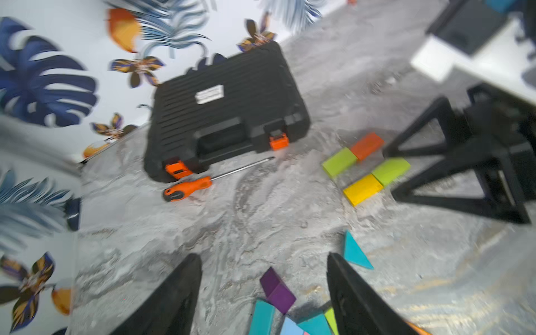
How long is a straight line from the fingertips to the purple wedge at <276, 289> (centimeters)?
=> Distance is 23 centimeters.
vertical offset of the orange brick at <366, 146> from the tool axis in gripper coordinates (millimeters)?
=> It's 59 millimeters down in the gripper's frame.
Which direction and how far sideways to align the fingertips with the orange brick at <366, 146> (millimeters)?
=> Probably 203 millimeters to the right.
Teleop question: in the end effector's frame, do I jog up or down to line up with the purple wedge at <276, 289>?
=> The gripper should go down.
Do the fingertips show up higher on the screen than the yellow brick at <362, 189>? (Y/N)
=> N.
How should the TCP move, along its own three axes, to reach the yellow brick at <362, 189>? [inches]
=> Shift 7 inches to the right, 4 inches down and 8 inches forward.
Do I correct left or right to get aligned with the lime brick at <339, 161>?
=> right
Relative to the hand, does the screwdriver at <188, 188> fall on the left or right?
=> Left, as far as I can tell.
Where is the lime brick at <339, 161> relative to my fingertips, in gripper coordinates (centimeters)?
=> In the end effector's frame, the offset from the fingertips to the lime brick at <339, 161> is 15 centimeters to the right, 8 centimeters down and 26 centimeters forward.
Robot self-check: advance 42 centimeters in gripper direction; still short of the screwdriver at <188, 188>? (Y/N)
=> N
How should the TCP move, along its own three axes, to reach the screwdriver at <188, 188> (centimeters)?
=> Using the gripper's own axes, the move from the fingertips to the screwdriver at <188, 188> is 16 centimeters to the left, 15 centimeters down and 28 centimeters forward.
